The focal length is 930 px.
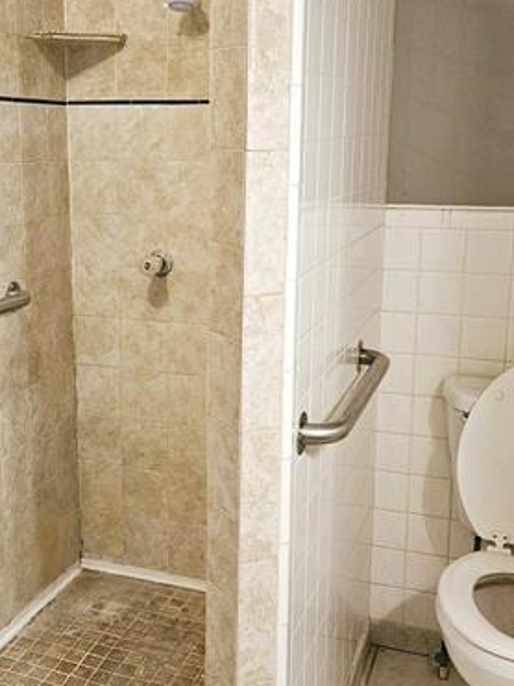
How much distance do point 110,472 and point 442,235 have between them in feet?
4.08

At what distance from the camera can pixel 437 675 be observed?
101 inches

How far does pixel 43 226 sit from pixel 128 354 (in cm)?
47

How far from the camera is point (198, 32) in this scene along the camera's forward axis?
2.54 metres

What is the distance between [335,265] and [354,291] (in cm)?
25

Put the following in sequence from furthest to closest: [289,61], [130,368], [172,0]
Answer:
1. [130,368]
2. [172,0]
3. [289,61]

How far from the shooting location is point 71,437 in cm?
286

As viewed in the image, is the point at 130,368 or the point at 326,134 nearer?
the point at 326,134

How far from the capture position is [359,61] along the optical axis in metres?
1.97

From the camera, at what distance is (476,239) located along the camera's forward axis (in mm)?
2417

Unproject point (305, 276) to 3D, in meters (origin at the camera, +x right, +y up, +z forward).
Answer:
(0.08, 0.11, 1.61)

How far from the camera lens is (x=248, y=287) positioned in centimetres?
152

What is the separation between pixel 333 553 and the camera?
2091 millimetres

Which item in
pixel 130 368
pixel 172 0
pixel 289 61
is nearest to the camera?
pixel 289 61

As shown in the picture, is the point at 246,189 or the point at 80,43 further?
the point at 80,43

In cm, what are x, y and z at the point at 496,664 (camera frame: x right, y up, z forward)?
(47, -64, 192)

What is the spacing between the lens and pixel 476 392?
2.35 metres

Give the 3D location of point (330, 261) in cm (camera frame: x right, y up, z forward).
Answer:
(14, 16, 181)

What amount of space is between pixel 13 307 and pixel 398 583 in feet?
4.30

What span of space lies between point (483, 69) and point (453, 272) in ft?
1.66

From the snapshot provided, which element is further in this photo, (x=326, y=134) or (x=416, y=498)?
(x=416, y=498)

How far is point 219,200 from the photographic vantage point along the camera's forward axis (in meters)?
1.57

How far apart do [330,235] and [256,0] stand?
0.50m
